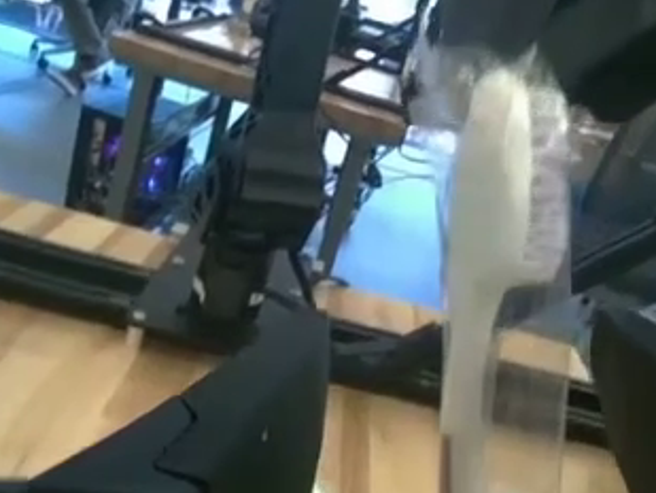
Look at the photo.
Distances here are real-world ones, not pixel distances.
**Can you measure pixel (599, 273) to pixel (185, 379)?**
roughly 12.2 inches

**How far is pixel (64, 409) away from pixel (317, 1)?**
Close to 12.1 inches.

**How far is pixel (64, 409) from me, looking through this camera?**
The depth is 17.6 inches.

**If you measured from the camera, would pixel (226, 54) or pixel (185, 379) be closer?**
The closer one is pixel (185, 379).

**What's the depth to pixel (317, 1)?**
18.3 inches.

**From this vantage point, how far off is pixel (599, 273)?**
Estimated at 19.6 inches.

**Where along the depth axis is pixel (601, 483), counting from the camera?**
The depth is 20.1 inches.

